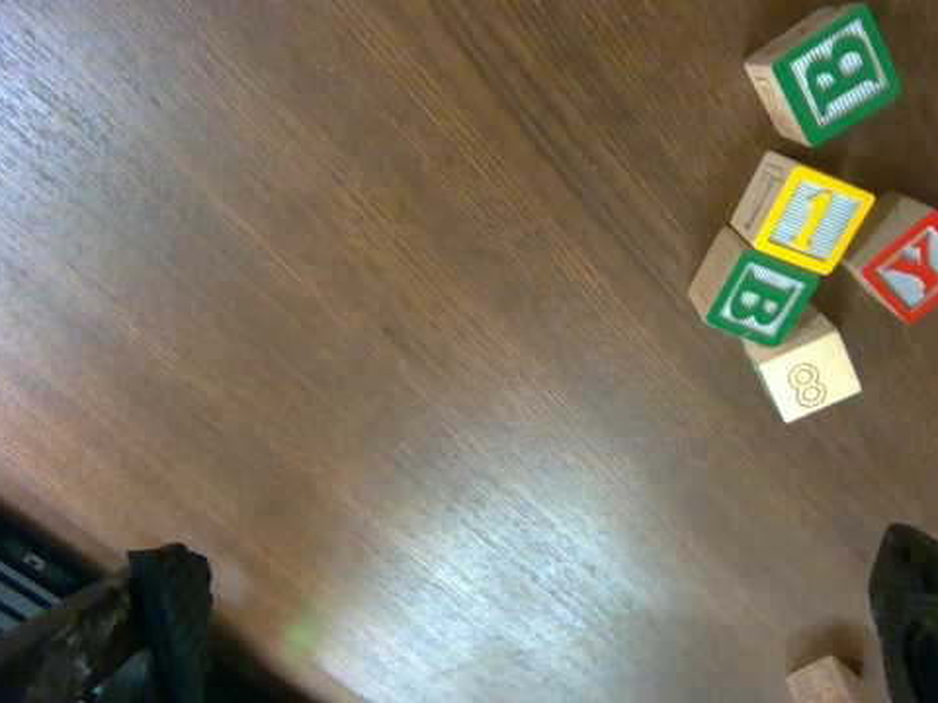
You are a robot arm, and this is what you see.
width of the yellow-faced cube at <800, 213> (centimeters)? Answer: Around 3.8 cm across.
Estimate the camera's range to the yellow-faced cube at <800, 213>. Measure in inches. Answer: That's 8.2 in.
